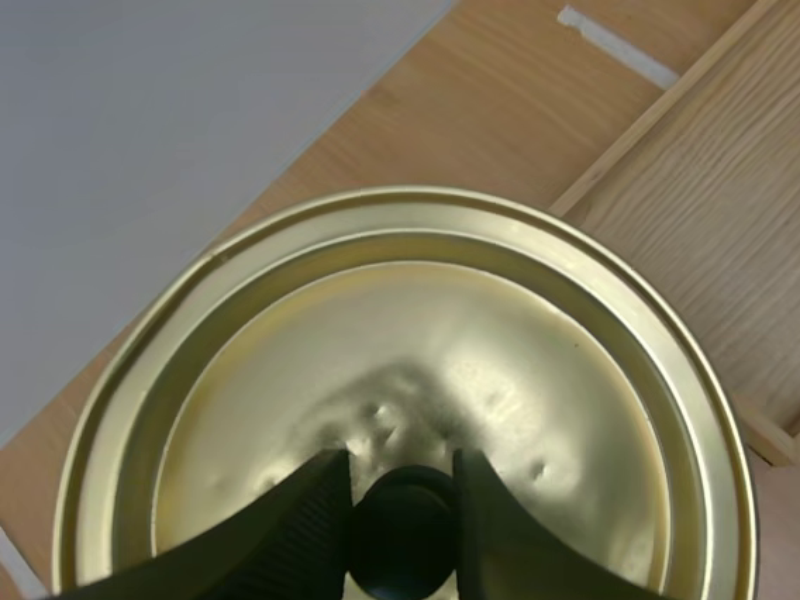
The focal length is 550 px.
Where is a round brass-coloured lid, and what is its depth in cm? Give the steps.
Pixel: (399, 324)
Endpoints: (108, 372), (741, 446)
Size in the image = sqrt((741 - 108)**2 + (446 - 372)**2) = 637 px
Actual size ~ 15.8 cm
Distance = focal length * actual size / size in the image = 550 * 15.8 / 637 = 13.6 cm
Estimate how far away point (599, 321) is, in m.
0.14
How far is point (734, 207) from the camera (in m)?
0.28
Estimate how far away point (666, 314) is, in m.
0.14
